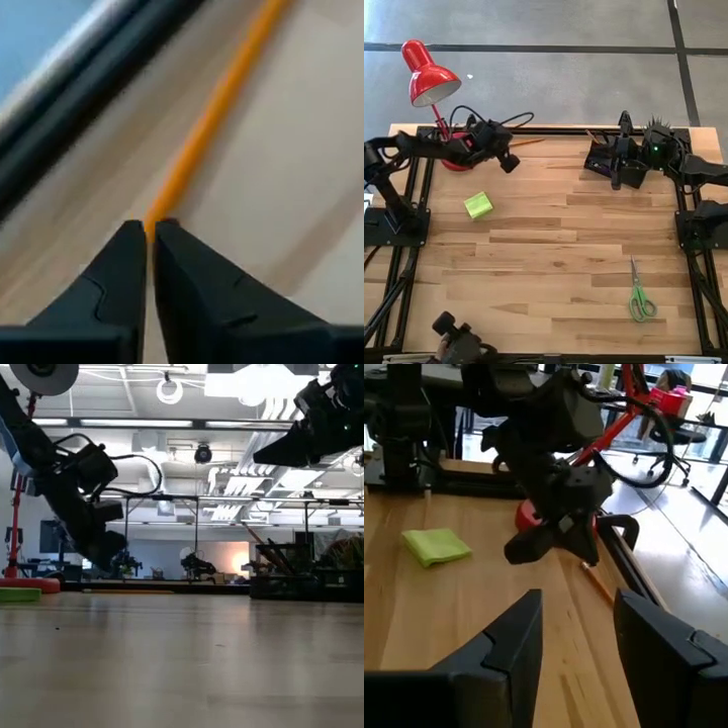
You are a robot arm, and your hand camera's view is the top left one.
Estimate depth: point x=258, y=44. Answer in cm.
16.6 centimetres
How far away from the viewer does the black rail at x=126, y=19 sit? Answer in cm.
16.9 centimetres
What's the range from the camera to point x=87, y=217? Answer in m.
0.156 metres
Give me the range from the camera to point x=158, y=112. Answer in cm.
16.5 centimetres
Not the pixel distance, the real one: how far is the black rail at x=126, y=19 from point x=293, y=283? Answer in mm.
114 millimetres
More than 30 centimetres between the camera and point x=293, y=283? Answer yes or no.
no
